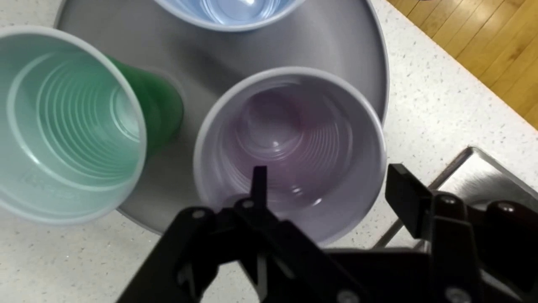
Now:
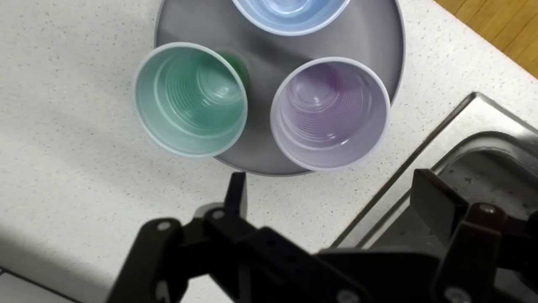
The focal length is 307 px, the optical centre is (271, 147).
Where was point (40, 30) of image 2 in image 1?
out of view
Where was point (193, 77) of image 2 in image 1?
[104, 102]
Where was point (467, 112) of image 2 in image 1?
[463, 172]
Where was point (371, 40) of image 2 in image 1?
[346, 72]
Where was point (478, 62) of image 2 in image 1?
[475, 110]
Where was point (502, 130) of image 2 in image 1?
[504, 196]
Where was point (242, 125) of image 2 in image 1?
[136, 173]
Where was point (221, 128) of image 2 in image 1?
[123, 176]
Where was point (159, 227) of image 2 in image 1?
on the gripper
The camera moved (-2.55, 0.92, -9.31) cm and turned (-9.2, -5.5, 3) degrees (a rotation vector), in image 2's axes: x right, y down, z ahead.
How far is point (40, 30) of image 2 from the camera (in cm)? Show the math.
In image 1: out of view, so can't triangulate
Depth ≈ 34.2 cm
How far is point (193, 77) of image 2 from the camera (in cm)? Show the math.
In image 1: (104, 102)
Lens distortion: small
With the camera's turn undone = (104, 102) rotated by (9.2, 5.5, -3) degrees = (132, 61)
Shift in x = 132 − 193 = -61 px
Pixels from centre = 132 − 271 = -139 px
Depth = (focal length × move right − pixels from centre × move ahead) ÷ shift = (307 × (-2.55) − (-139) × (-9.31)) ÷ (-61) = (-782.85 − 1294.09) ÷ (-61) = -2076.94 ÷ (-61) = 34.0 cm
